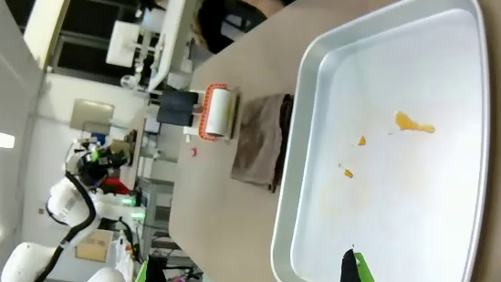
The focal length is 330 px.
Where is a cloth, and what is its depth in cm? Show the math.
Pixel: (264, 130)
Endpoints: (254, 184), (270, 96)
Apparent size = sqrt((270 - 254)^2 + (184 - 96)^2) = 89 px
True size: about 16.2 cm
Depth = focal length * true size / apparent size = 330 * 16.2 / 89 = 60.1 cm
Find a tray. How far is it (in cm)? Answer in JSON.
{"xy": [412, 58], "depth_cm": 32.4}
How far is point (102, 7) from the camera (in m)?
5.08
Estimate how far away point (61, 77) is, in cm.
501.0
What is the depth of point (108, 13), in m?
5.13
